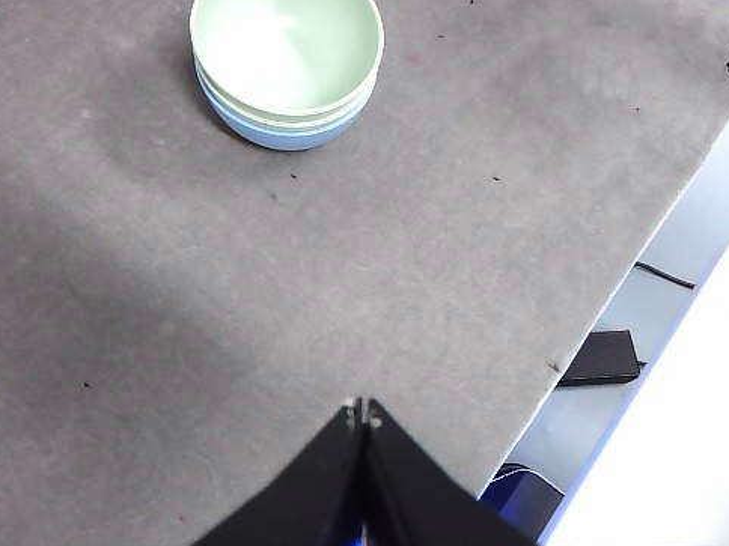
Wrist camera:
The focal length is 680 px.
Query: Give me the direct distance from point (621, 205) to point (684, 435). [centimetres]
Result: The distance is about 19.3 cm.
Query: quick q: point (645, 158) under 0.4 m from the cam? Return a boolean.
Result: False
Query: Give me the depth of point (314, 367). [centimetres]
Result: About 48.6 cm from the camera.
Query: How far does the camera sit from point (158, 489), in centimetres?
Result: Approximately 43.8 cm.
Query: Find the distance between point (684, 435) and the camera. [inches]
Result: Roughly 19.4 in from the viewpoint.
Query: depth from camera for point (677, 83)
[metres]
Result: Maybe 0.638 m.
